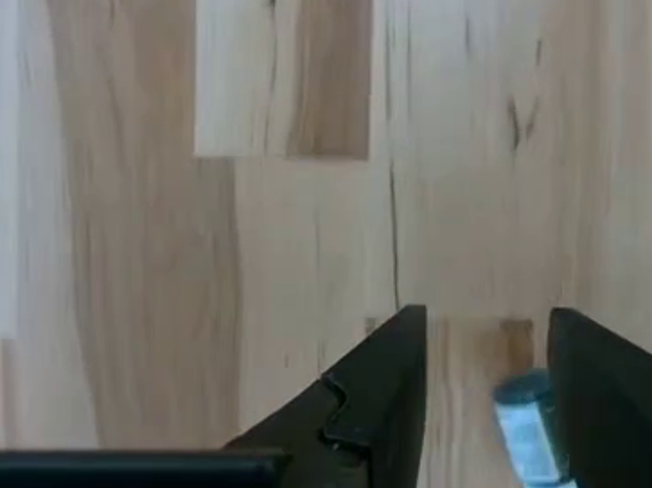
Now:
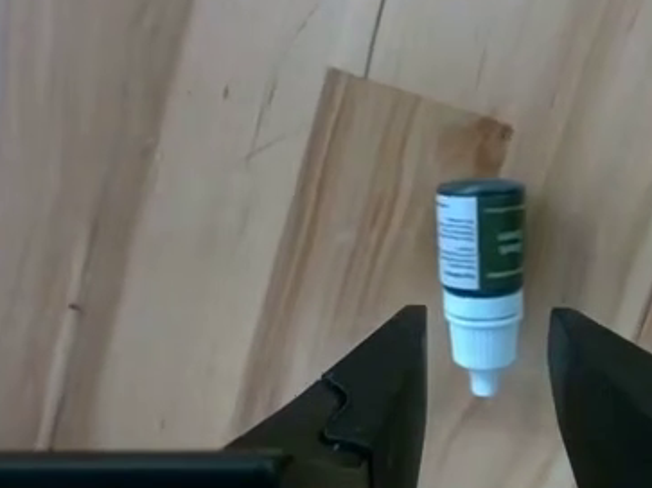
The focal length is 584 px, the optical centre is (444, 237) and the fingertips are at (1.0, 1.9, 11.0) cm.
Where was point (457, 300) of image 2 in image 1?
out of view
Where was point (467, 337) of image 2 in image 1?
out of view
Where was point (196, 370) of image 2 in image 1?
out of view
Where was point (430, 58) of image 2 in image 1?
[447, 285]
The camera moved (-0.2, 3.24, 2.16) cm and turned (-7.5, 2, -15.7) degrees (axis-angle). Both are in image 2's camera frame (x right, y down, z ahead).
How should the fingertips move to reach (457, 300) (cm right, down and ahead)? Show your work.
In image 1: out of view, so can't triangulate
Depth: about 12.0 cm
Right of the camera = (x - centre x) * depth / focal length = (457 - 444) * 12.0 / 584 = 0.3 cm
Down from the camera = (y - centre y) * depth / focal length = (300 - 237) * 12.0 / 584 = 1.3 cm
From the fingertips = (right, down, depth) - fingertips = (0.3, 1.3, 12.0) - (1.0, 1.9, 11.0) = (-0.7, -0.6, 1.0) cm
Between the fingers? maybe
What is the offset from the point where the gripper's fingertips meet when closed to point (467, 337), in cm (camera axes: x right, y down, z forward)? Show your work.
In image 1: out of view, so can't triangulate
Depth: about 12.2 cm
Right of the camera = (x - centre x) * depth / focal length = (467 - 444) * 12.2 / 584 = 0.5 cm
Down from the camera = (y - centre y) * depth / focal length = (337 - 237) * 12.2 / 584 = 2.1 cm
From the fingertips = (right, down, depth) - fingertips = (0.5, 2.1, 12.2) - (1.0, 1.9, 11.0) = (-0.5, 0.2, 1.2) cm
Between the fingers? maybe
